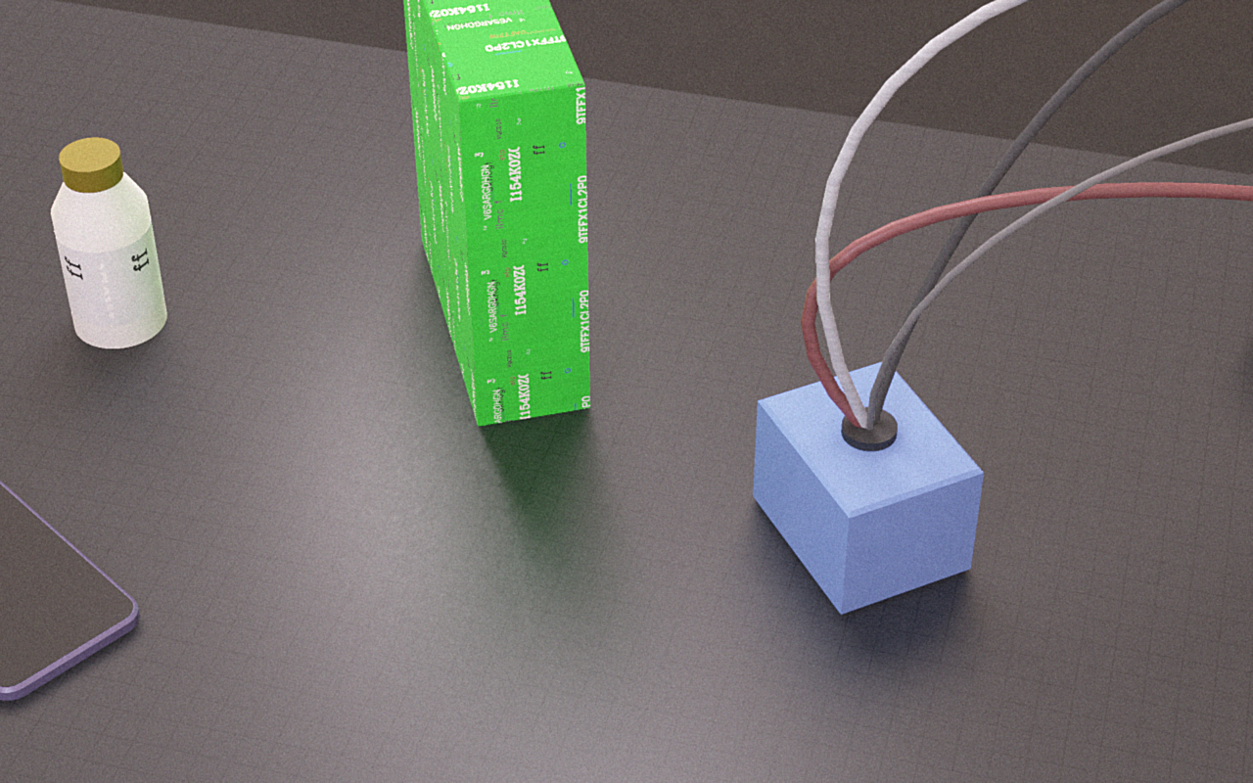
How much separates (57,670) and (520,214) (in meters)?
0.294

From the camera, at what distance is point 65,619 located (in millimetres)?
1023

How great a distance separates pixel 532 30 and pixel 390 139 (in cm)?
29.1

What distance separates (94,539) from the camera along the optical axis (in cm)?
107.3

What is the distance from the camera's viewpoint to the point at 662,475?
1.107m

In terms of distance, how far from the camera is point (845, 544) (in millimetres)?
1005

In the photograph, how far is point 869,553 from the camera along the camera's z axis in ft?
3.329

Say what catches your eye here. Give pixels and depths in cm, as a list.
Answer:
- box (504, 199): 104.8 cm

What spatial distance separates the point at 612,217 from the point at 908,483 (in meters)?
0.324

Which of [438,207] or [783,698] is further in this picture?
[438,207]

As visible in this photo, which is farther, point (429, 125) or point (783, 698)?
point (429, 125)

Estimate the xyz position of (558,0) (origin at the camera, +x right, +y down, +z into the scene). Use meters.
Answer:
(-0.084, -0.482, 2.793)

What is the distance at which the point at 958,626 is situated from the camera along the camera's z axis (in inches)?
40.52

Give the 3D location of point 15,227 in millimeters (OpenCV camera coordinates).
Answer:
(-340, -91, 1261)

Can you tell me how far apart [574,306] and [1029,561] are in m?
0.249

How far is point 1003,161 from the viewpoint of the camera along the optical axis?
996mm

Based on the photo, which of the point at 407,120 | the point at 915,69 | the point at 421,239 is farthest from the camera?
the point at 407,120

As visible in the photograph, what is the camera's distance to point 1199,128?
257.8 centimetres
